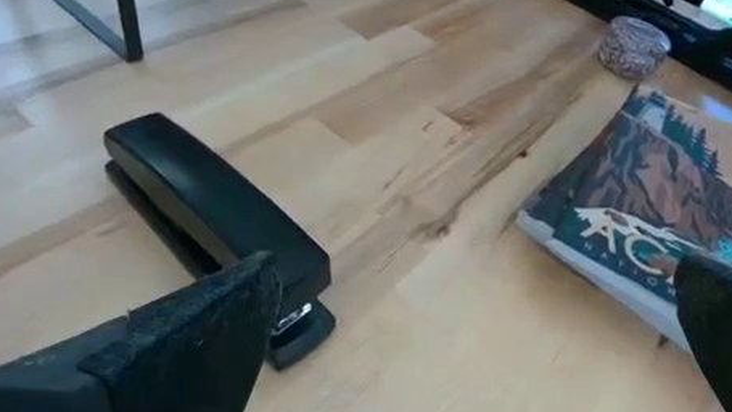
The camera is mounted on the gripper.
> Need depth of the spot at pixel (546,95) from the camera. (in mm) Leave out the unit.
440
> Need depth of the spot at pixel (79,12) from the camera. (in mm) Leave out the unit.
402
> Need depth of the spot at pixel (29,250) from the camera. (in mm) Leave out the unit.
272
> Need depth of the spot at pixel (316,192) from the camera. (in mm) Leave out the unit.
326
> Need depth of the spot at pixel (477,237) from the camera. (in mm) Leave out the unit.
322
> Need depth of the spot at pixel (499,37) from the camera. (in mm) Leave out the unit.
493
